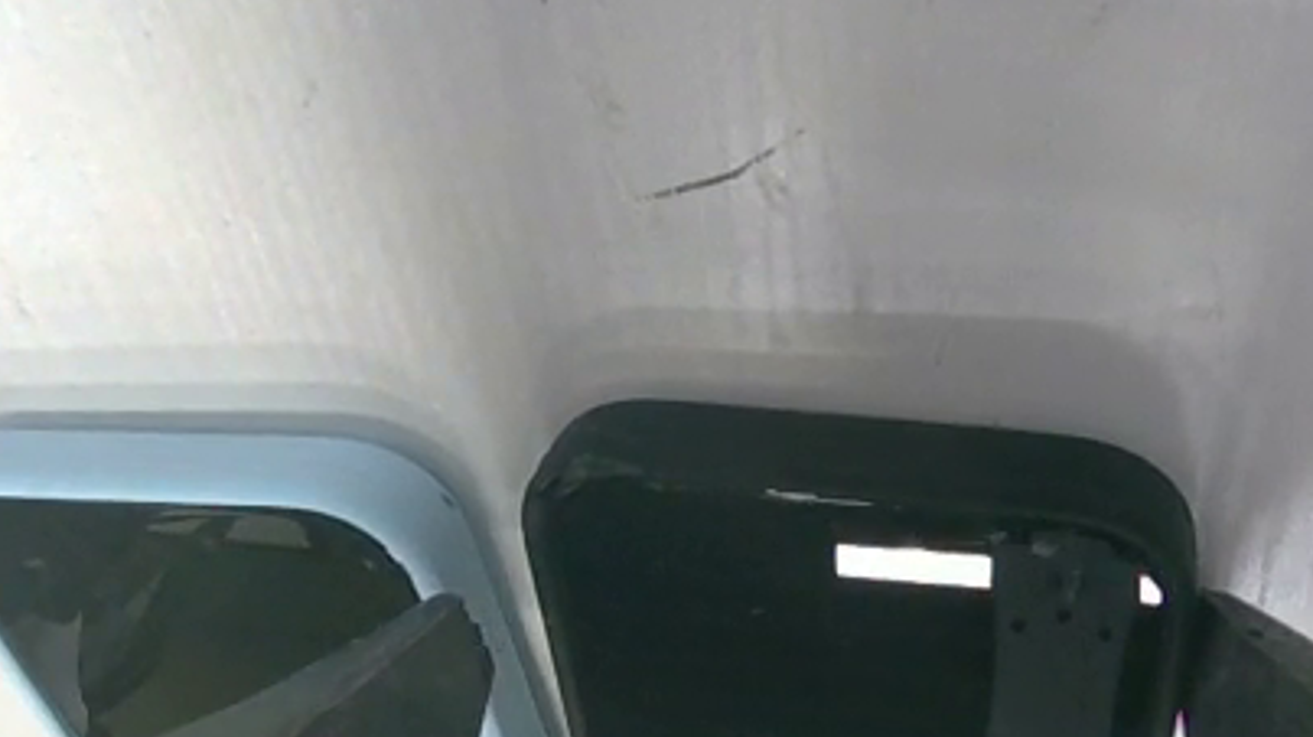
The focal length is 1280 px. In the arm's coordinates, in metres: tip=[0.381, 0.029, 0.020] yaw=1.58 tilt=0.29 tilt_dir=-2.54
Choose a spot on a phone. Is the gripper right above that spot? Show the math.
Phone: at (154, 575)
Going straight down, the gripper lands at: (829, 620)
Error right in the image ≈ -0.089 m
Error up in the image ≈ -0.004 m
Image right, in the arm's axes = (cos(yaw), sin(yaw)) = (cos(1.58), sin(1.58)) = (-0.009, 1.000)
Image up, in the arm's axes = (-sin(yaw), cos(yaw)) = (-1.000, -0.009)
Move = error right × image right + error up × image up = -0.089 × (-0.009, 1.000) + (-0.004) × (-1.000, -0.009) = (0.005, -0.089) m
Goal = tip + move = (0.381, 0.029) + (0.005, -0.089) = (0.386, -0.060) m
Distance to move = √(0.005² + (-0.089)²) = 0.089 m
Lined up (within 0.02 m)? 0.089 ≥ 0.02, so no
